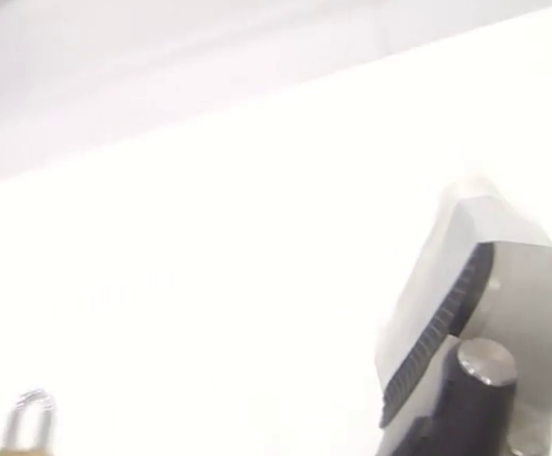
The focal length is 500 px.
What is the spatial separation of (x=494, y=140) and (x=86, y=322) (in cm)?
29.7

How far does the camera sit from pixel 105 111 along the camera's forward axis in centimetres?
143.7

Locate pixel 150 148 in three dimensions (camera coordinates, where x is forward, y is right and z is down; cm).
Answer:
(41.2, -10.3, -6.6)

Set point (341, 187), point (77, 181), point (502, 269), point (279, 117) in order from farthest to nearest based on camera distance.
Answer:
point (77, 181) → point (279, 117) → point (341, 187) → point (502, 269)

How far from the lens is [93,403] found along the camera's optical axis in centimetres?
32.6

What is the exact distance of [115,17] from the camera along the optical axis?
161.9 cm

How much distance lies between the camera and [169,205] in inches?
14.90

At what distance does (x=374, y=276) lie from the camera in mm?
305

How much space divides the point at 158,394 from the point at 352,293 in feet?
0.448

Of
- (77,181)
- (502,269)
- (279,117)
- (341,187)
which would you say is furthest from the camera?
(77,181)

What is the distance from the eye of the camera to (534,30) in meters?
0.340

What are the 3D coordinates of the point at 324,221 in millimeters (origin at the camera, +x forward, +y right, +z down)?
(331, 31, -4)

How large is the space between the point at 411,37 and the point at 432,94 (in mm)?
924

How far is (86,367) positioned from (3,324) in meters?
0.099

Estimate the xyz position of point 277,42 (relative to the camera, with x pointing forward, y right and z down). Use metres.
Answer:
(1.316, 0.007, -0.485)

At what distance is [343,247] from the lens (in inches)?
12.54

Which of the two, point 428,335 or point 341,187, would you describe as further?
point 341,187

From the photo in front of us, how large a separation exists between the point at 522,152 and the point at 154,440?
275mm

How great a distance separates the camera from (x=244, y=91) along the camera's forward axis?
50.30 inches

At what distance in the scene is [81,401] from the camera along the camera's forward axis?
33.0 centimetres

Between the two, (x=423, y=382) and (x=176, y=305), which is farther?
(x=176, y=305)

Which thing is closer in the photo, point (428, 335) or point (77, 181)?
point (428, 335)

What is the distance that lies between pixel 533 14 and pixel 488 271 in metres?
0.326
